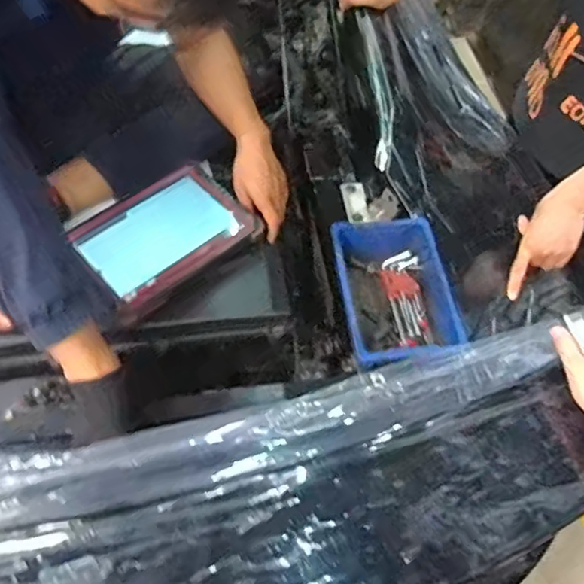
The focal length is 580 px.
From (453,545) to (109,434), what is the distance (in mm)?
436

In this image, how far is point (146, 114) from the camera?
0.974m

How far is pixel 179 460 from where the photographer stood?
65.0 cm

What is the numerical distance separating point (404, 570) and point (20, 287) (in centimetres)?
48.9

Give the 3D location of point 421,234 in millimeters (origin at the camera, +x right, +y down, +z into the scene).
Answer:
(196, -87, 875)

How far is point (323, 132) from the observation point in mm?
1067

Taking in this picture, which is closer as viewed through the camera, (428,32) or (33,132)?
(33,132)

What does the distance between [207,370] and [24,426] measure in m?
0.254

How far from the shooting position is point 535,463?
0.611 m

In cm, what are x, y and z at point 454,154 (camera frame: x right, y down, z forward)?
(28.0, -23.7, 100.1)

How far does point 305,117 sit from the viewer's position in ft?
3.515

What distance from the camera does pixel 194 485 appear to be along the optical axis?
0.604 meters

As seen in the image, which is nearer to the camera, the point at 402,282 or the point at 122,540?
the point at 122,540

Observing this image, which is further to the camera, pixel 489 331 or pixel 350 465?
pixel 489 331

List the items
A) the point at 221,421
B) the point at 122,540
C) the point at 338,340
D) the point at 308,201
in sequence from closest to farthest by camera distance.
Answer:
the point at 122,540 → the point at 221,421 → the point at 338,340 → the point at 308,201

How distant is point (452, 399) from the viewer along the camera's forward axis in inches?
26.44

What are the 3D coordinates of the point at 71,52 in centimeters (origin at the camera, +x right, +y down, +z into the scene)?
(-34.2, -37.2, 90.2)

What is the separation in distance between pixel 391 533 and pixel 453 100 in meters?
0.819

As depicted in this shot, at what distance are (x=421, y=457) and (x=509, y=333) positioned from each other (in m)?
0.301

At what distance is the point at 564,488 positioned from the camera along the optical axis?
0.593m

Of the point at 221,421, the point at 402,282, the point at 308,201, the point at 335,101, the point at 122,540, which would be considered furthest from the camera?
the point at 335,101

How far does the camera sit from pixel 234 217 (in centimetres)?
89.7

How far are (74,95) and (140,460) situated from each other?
0.588m
